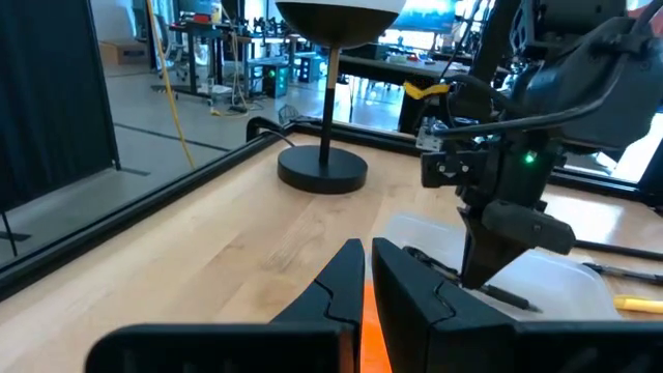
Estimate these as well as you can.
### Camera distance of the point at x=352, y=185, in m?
The point at x=352, y=185 sits about 0.532 meters away.

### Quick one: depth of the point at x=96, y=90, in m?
Roughly 2.072 meters from the viewpoint.

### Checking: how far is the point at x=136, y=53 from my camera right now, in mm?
The point at x=136, y=53 sits about 4597 millimeters away.

